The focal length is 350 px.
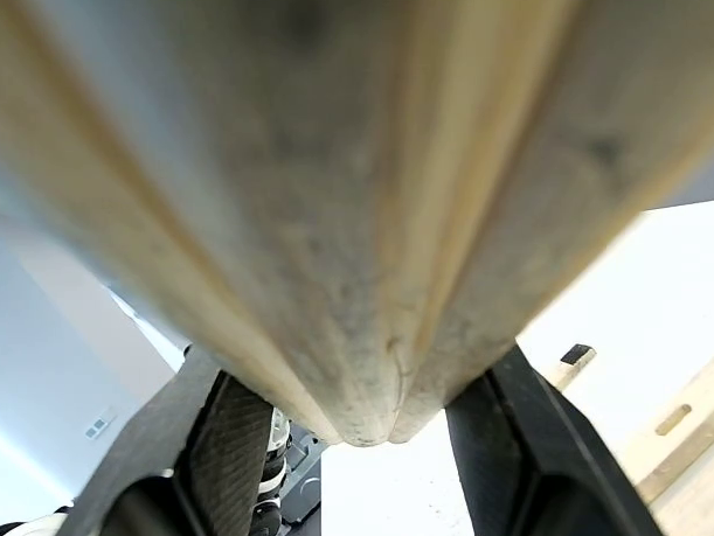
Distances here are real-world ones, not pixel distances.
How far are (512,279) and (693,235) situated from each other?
0.575 metres

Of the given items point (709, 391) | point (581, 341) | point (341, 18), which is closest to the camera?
point (341, 18)

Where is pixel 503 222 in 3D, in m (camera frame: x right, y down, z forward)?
(0.018, -0.006, 0.045)

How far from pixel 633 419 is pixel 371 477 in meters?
0.386

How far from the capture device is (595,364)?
0.405 meters

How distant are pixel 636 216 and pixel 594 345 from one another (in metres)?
0.474

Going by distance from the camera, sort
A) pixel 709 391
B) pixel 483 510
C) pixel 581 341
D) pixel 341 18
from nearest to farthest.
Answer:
pixel 341 18 < pixel 483 510 < pixel 709 391 < pixel 581 341

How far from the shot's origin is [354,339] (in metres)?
0.060

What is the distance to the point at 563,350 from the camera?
0.462 metres

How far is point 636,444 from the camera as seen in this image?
27.8cm

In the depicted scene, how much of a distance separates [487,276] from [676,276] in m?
0.520

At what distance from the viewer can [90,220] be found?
0.149 ft

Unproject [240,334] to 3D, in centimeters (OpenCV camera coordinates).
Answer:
(-2.0, 1.1, 6.0)

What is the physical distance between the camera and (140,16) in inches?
1.36

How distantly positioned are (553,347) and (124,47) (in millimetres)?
550

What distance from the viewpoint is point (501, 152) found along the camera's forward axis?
41 mm

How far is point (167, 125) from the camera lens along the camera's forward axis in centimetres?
4.0

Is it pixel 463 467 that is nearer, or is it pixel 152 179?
pixel 152 179

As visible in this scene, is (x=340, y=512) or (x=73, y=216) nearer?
(x=73, y=216)

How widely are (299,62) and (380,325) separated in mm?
37

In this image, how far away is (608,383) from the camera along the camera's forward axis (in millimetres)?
370

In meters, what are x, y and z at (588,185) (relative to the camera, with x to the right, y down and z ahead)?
(0.027, -0.010, 0.042)
